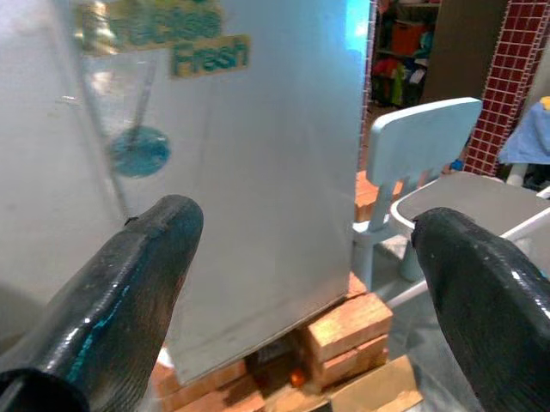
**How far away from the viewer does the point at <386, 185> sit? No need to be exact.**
87 centimetres

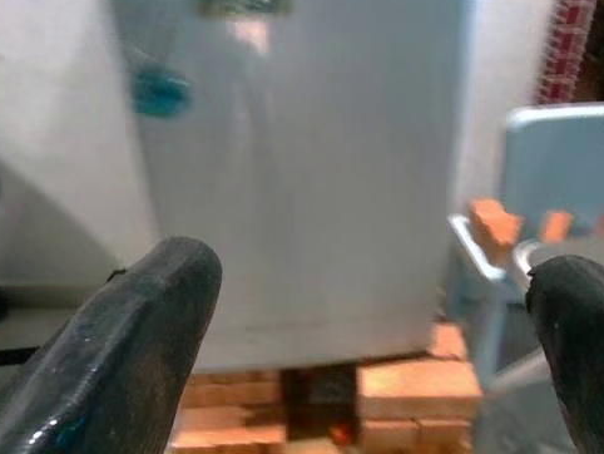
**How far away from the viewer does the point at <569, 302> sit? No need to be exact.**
9 centimetres

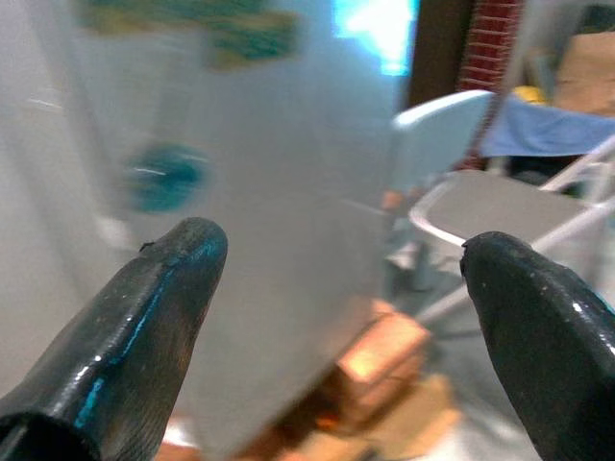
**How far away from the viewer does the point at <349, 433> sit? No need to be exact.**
82 centimetres

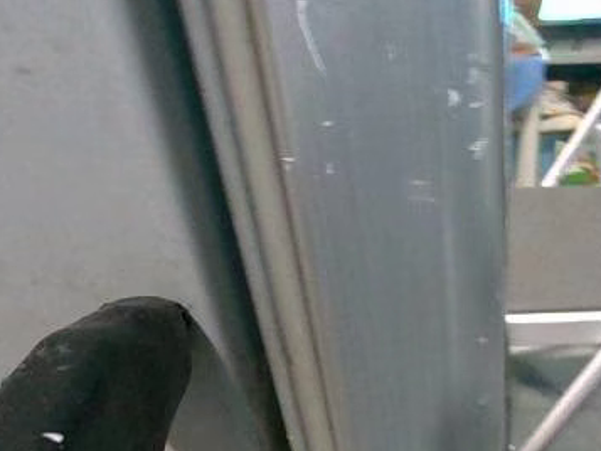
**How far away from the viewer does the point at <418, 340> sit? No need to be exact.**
11 centimetres

